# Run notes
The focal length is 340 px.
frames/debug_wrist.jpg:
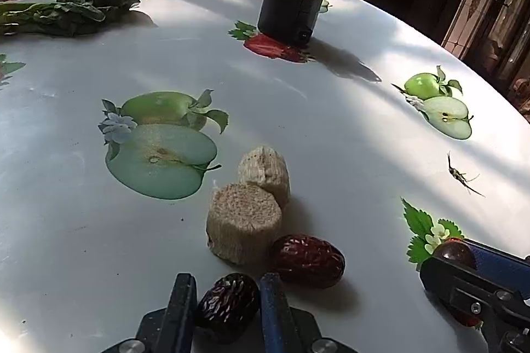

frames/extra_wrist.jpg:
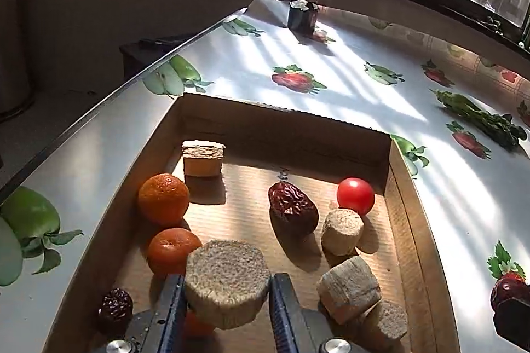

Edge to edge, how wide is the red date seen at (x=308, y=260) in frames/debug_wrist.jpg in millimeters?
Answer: 20
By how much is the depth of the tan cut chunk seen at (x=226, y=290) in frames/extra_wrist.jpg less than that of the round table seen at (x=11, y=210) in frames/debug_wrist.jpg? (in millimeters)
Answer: 27
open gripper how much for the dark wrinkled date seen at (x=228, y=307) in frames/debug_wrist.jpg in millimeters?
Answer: 19
